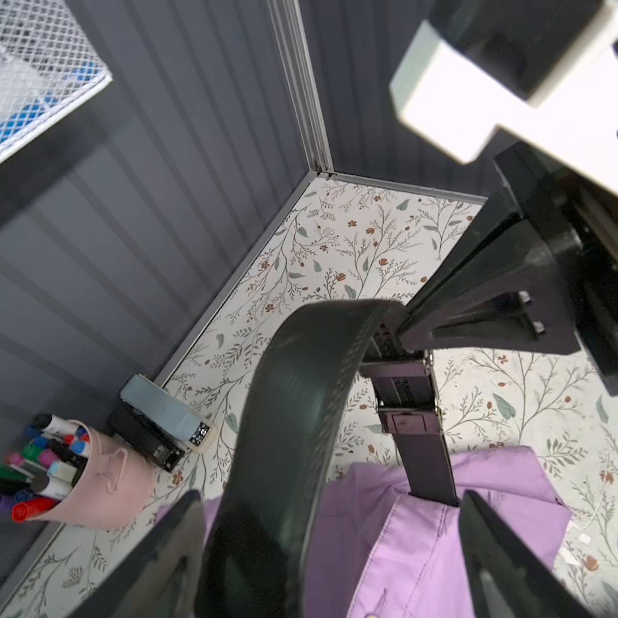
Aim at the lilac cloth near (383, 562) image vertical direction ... down
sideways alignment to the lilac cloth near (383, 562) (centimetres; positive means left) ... -4
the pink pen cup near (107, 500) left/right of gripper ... left
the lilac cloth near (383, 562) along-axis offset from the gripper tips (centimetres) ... 8
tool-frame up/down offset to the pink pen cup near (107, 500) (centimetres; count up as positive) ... -26
